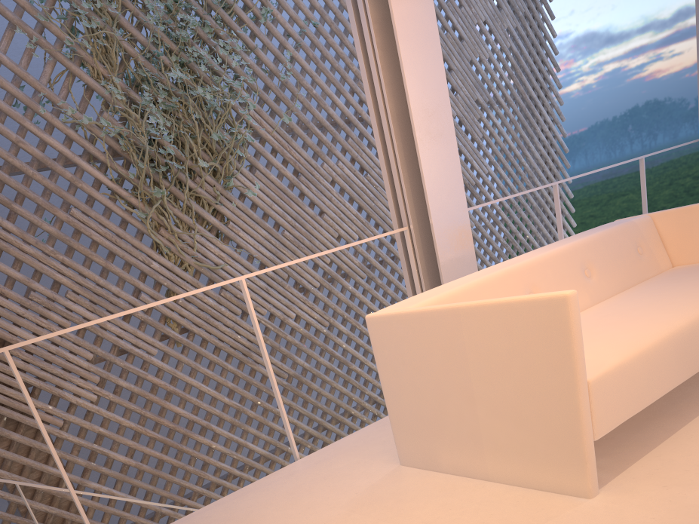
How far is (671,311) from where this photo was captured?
129cm

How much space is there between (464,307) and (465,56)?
394cm

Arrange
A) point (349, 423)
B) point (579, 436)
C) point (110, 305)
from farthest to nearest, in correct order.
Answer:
point (349, 423), point (110, 305), point (579, 436)

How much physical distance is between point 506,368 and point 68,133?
2.35 m

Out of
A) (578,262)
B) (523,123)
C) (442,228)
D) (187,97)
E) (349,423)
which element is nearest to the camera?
(578,262)

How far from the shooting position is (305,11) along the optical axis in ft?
12.7

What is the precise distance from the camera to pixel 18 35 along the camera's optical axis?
4242 mm

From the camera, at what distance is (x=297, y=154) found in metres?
3.68

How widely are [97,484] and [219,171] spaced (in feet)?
5.17

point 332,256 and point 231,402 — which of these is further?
point 332,256

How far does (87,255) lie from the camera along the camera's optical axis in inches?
110

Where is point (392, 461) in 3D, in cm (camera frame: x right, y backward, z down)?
(10, -143, 45)

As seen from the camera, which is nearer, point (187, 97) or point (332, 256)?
point (187, 97)

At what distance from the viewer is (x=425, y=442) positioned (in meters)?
1.30

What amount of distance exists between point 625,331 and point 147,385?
369cm

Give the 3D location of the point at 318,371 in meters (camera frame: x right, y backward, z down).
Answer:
(-0.17, -3.55, 0.58)

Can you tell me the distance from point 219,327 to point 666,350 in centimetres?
235

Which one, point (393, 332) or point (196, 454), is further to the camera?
point (196, 454)

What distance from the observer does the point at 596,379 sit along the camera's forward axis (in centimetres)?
102

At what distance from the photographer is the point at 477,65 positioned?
4907 mm

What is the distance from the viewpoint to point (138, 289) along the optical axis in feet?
9.76

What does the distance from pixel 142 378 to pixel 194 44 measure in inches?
59.7

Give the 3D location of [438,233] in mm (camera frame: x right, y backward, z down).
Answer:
(247, -1890, -70)
